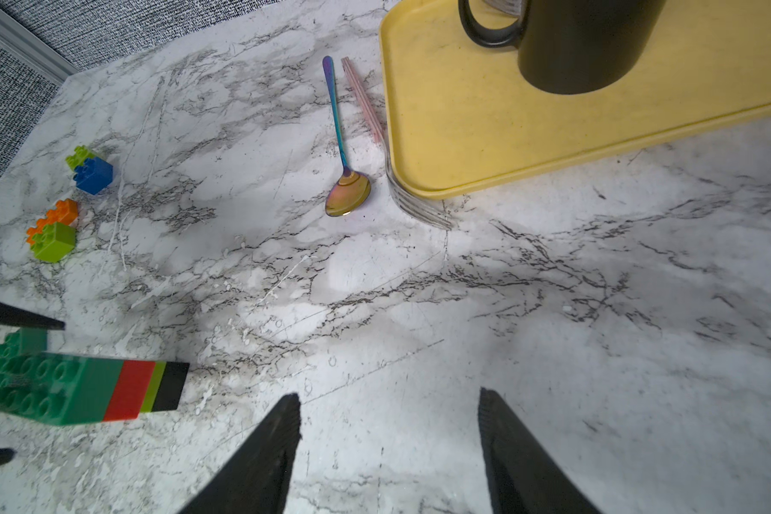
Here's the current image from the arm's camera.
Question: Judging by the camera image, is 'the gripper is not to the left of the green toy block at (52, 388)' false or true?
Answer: true

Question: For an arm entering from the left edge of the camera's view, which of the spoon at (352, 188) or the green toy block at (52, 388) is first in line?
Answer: the green toy block

